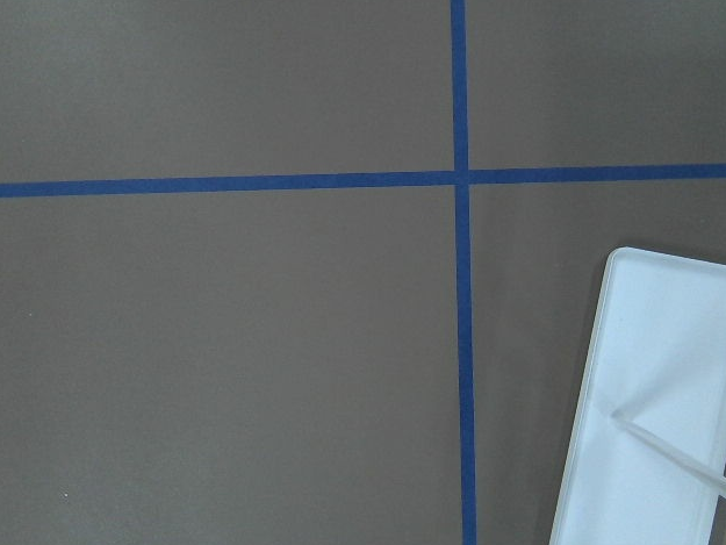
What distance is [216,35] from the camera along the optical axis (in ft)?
1.243

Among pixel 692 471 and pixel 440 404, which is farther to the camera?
pixel 440 404

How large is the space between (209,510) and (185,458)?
1.65 inches

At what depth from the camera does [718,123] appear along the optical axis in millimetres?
375

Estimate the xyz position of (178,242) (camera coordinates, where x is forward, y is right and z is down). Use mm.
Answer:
(384, -131, -21)

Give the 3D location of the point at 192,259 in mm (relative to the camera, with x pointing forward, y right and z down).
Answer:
(384, -121, -9)

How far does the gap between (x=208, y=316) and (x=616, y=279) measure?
0.288m

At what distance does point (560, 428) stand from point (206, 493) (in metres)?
0.258

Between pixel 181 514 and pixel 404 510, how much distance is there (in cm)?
16.1

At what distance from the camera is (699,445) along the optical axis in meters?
0.377

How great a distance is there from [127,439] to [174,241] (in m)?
0.147

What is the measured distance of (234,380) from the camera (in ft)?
1.267

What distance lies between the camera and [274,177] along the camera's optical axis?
1.250 feet

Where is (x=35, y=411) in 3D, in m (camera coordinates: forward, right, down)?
(0.389, -0.236, 0.101)

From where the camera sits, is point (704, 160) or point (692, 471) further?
point (704, 160)

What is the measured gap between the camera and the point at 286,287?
1.258 ft

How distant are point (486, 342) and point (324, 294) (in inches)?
4.69

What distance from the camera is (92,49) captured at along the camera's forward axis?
381 mm

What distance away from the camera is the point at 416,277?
0.381m

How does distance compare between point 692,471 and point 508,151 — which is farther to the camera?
point 508,151

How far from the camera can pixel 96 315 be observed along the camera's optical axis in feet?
1.267
